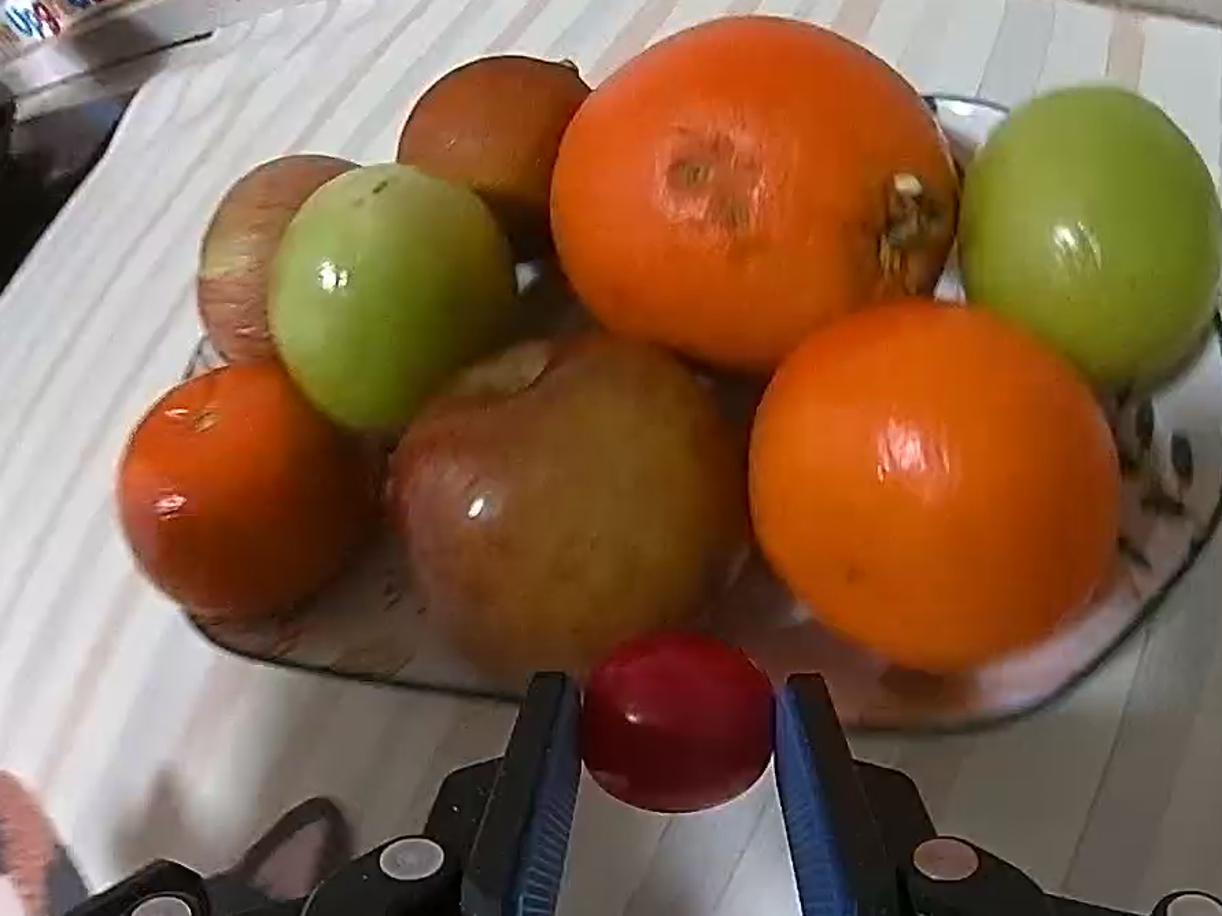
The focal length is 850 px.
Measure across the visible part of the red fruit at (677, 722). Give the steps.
True span ≈ 2.7 cm
Endpoints: (677, 631), (677, 811)
Span in the image = 811 - 631 = 180 px
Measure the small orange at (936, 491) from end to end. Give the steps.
True span ≈ 5.7 cm
Endpoints: (863, 312), (1002, 653)
Span in the image = √((1002 - 863)² + (653 - 312)²) = 368 px
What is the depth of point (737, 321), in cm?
14.5
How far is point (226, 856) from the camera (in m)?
0.190
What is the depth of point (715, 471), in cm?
13.9
